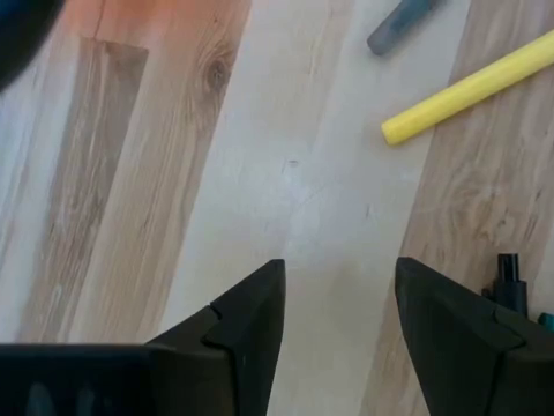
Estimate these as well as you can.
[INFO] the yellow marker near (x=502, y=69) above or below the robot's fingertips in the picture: above
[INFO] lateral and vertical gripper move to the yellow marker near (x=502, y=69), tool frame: right: 0.06 m, up: 0.06 m
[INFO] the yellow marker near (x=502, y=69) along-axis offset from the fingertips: 0.04 m
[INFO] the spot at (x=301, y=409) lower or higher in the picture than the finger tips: lower
